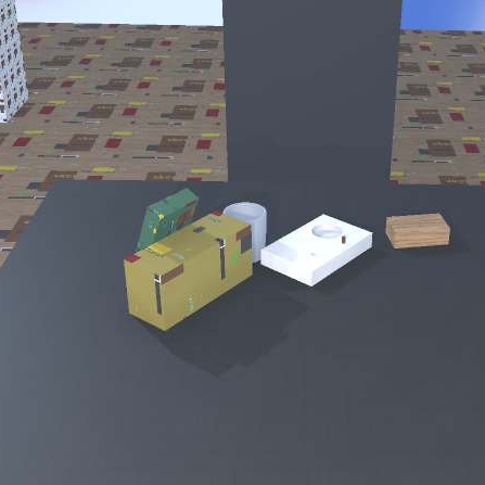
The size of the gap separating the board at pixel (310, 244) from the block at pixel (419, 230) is 2.6 centimetres.
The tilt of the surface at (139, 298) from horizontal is 90°.
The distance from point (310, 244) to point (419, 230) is 13.5 centimetres.
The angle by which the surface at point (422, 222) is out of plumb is 90°.
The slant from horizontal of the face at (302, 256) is 0°.
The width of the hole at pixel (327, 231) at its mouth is 3.7 centimetres.
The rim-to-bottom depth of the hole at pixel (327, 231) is 0.9 centimetres.
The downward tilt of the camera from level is 29°.
